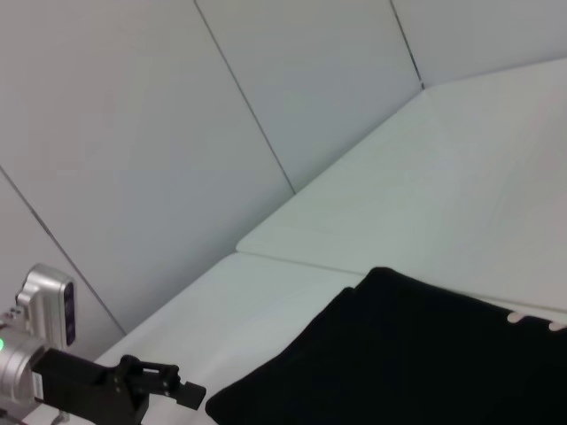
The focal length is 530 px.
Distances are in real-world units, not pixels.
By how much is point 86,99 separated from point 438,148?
543 millimetres

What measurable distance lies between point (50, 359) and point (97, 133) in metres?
0.43

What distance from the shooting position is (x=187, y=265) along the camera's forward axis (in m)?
0.92

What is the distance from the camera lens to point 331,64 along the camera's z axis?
1.02 meters

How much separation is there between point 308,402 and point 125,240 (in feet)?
1.59

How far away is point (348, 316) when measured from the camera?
573 millimetres

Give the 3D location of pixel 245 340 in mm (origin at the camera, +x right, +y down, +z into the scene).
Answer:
(-51, 149, 637)

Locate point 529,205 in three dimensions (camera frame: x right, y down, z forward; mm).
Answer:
(265, -10, 597)

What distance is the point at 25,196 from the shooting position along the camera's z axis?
2.560ft

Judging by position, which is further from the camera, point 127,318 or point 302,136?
point 302,136

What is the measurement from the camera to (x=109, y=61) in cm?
81.3

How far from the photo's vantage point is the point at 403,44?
109.4cm

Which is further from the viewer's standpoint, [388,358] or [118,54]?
[118,54]

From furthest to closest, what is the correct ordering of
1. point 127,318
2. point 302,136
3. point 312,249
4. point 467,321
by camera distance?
point 302,136 > point 127,318 > point 312,249 > point 467,321

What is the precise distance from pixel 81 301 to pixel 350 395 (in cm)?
52.7

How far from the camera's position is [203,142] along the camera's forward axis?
90.9 centimetres

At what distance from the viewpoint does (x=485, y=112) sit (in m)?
0.88

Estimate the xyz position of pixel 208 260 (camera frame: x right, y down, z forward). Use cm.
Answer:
(-14.1, 8.1, 94.3)

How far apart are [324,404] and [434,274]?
18.5 cm

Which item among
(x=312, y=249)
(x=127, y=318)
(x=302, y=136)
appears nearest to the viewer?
(x=312, y=249)

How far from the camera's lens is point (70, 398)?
1.542ft

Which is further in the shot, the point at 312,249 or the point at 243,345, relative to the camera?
the point at 312,249

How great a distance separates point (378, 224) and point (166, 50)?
17.14 inches
